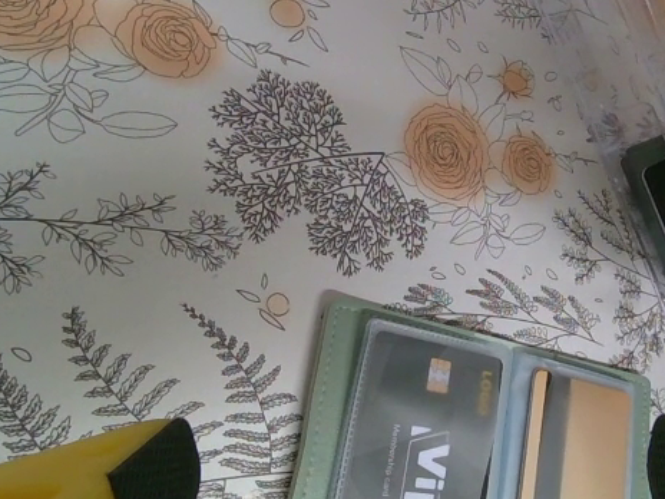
Q: If you guide a person facing the camera toward the orange card @ (592, 469) by clock directions, with 12 straight ahead, is it closer to 3 o'clock or 9 o'clock? Return JSON.
A: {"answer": "9 o'clock"}
Q: If a laser dot intended for the orange card @ (592, 469) fell on the dark VIP card @ (420, 469), would the dot be off to the left or right of where it should be? Return JSON.
A: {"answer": "left"}
